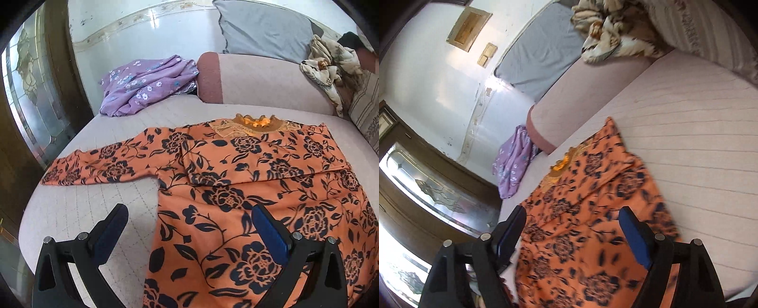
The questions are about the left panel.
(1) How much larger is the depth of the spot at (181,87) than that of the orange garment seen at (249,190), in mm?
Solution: 370 mm.
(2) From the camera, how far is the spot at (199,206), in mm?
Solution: 188 mm.
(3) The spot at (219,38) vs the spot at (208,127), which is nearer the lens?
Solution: The spot at (208,127).
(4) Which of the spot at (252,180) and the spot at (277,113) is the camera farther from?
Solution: The spot at (277,113).
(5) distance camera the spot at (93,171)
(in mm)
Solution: 284 mm.
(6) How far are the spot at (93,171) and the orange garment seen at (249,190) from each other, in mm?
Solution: 322 mm.
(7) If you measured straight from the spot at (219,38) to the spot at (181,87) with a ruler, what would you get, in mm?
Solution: 409 mm.
